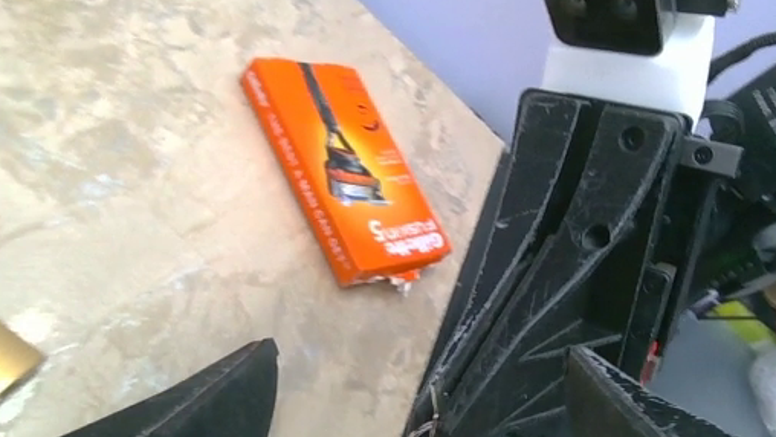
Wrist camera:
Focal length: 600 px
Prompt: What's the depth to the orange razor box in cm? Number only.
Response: 42.4

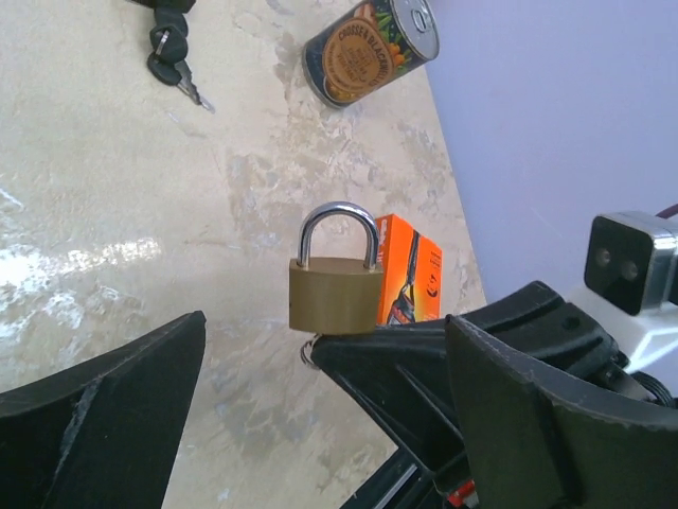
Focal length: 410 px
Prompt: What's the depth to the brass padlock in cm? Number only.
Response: 16.3

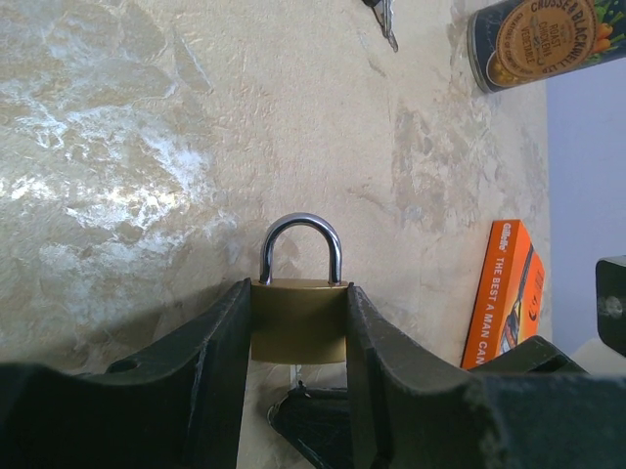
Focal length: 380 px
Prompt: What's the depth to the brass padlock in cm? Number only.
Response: 13.8

